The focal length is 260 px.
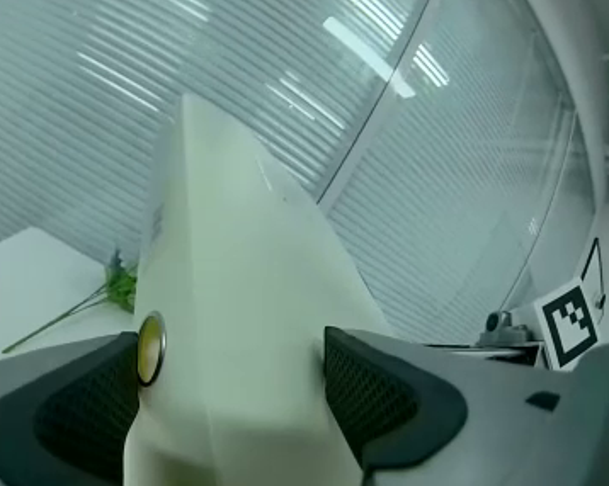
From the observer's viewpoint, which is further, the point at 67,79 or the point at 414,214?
the point at 414,214

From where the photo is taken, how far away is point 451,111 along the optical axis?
70.2cm

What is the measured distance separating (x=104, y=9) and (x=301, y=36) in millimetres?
430

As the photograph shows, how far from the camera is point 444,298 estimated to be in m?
0.945

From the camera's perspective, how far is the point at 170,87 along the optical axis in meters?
0.394

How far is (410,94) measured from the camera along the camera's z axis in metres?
0.625

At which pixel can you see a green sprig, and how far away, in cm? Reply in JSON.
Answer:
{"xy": [121, 284], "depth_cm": 35.7}

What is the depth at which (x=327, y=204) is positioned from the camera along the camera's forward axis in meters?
0.616

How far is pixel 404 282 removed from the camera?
0.796 metres

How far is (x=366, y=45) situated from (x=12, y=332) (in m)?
0.865

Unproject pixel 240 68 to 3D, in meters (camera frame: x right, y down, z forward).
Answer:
(-0.112, -0.356, 0.440)

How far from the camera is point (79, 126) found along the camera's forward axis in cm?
33.6

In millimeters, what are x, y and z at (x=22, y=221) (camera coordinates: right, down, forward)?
(-591, -24, 337)

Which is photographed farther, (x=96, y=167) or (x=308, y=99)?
(x=308, y=99)

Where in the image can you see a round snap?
[150,347]

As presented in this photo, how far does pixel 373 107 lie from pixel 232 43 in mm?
367

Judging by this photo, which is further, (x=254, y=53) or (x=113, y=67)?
(x=254, y=53)

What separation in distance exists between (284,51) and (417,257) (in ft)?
2.209

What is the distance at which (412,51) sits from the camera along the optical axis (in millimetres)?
591

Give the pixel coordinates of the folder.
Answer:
(239, 332)
